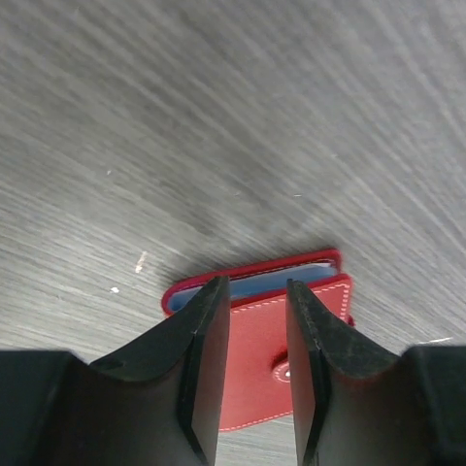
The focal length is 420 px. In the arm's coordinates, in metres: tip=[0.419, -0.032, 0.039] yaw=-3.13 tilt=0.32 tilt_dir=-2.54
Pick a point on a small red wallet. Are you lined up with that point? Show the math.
Small red wallet: at (255, 387)
Where the gripper would land: (240, 248)
Error right in the picture ≈ 0.002 m
Error up in the picture ≈ -0.082 m
Picture right, in the arm's axes = (cos(yaw), sin(yaw)) = (cos(-3.13), sin(-3.13)) = (-1.000, -0.012)
Picture up, in the arm's axes = (-sin(yaw), cos(yaw)) = (0.012, -1.000)
Move = error right × picture right + error up × picture up = 0.002 × (-1.000, -0.012) + (-0.082) × (0.012, -1.000) = (-0.003, 0.082) m
Target = tip + move = (0.419, -0.032) + (-0.003, 0.082) = (0.416, 0.050) m
Distance to move = √((-0.003)² + 0.082²) = 0.082 m
Lined up (within 0.02 m)? 0.082 ≥ 0.02, so no
